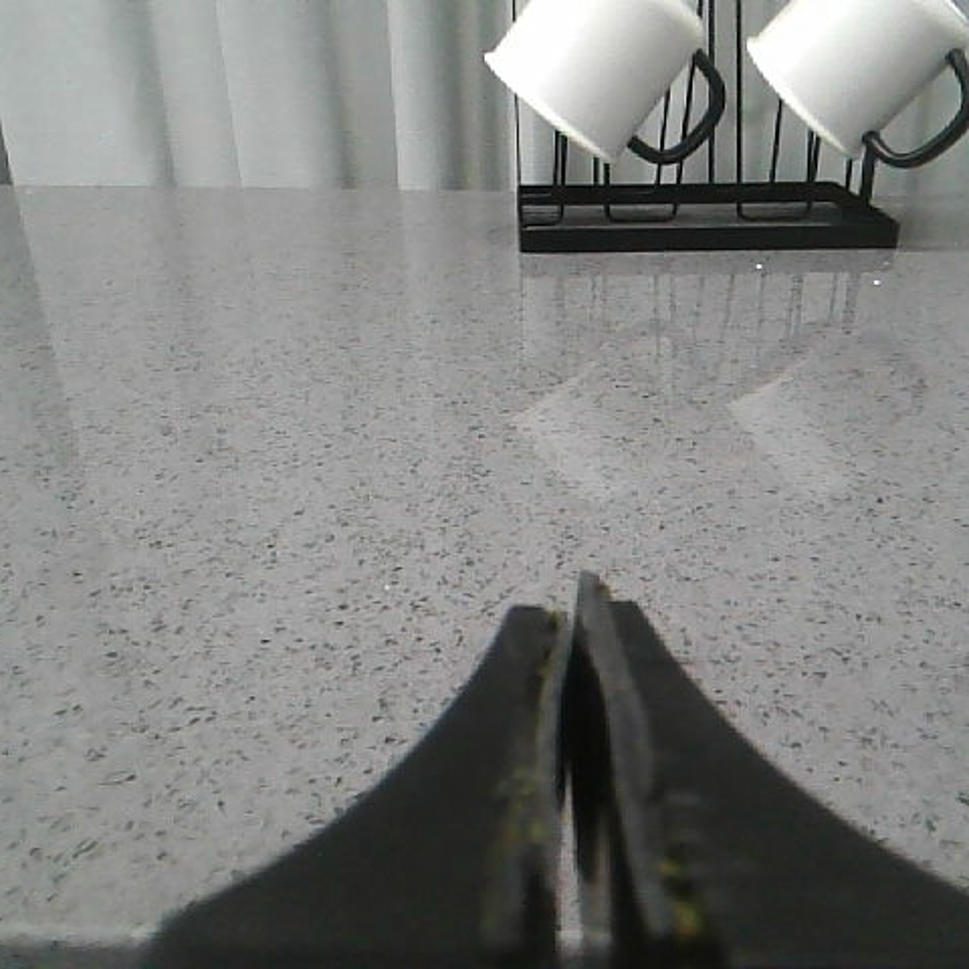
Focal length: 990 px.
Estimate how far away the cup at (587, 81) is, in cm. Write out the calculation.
Actual size ≈ 12.3 cm
Endpoints: (503, 81), (721, 81)
Apparent size = 721 - 503 = 218 px
Distance = focal length · actual size / apparent size = 990 · 12.3 / 218 = 55.9 cm
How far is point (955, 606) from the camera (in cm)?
26.6
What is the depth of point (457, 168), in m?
0.75
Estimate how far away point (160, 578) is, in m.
0.28
